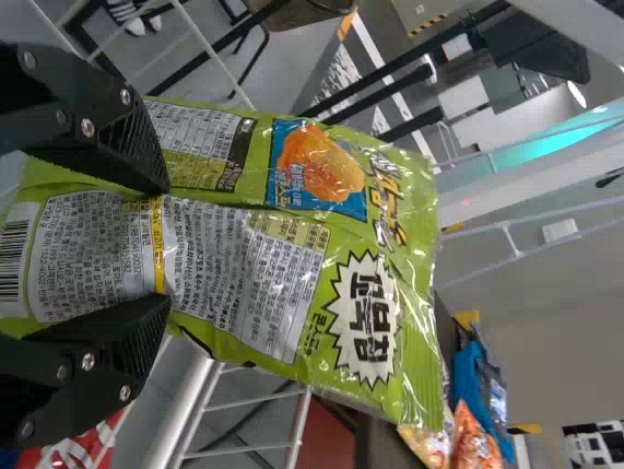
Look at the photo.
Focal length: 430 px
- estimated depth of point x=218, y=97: 2.1 m
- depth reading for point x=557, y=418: 1.8 m
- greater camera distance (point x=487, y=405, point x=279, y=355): point x=487, y=405
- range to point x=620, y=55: 0.2 m
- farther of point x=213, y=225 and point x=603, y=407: point x=603, y=407
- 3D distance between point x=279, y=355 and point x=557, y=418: 2.0 m
